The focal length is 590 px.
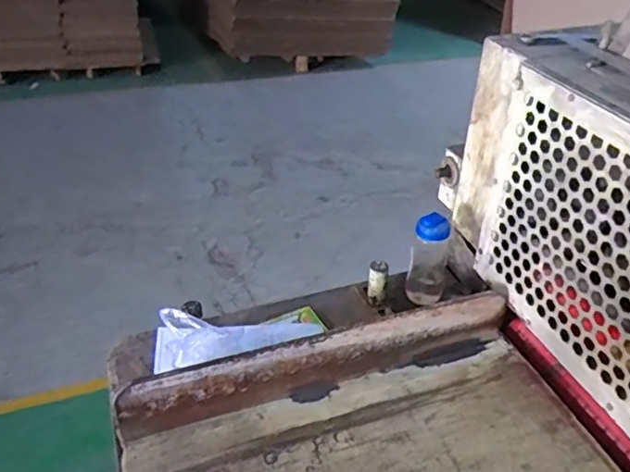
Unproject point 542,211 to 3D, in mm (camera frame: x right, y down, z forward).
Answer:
(348, -37, 910)

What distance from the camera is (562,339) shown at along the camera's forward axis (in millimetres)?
915

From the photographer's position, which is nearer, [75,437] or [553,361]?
[553,361]

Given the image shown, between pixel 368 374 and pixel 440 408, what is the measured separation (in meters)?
0.129

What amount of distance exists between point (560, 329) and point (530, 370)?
0.133m

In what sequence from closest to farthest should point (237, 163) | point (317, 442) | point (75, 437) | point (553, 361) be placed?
point (317, 442), point (553, 361), point (75, 437), point (237, 163)

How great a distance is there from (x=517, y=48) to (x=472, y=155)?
0.688 feet

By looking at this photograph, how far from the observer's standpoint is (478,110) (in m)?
1.045

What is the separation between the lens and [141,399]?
33.54 inches

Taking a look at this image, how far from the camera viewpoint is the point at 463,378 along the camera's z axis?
1.004 m

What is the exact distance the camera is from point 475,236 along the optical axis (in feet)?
3.605

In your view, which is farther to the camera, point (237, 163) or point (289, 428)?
point (237, 163)

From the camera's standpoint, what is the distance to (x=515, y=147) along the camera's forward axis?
942mm

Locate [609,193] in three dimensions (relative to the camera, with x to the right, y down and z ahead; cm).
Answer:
(38.3, -5.5, 77.7)

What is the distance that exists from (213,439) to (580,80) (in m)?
0.744

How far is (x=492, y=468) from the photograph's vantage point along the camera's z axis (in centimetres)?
87.2

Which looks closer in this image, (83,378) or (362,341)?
(362,341)

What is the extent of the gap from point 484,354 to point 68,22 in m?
2.321

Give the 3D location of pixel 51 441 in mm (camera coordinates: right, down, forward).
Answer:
(-741, 579, 1659)

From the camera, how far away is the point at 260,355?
896 millimetres

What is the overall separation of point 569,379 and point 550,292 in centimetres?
19.2

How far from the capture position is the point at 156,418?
884mm

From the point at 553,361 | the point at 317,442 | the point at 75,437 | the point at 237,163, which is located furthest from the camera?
the point at 237,163
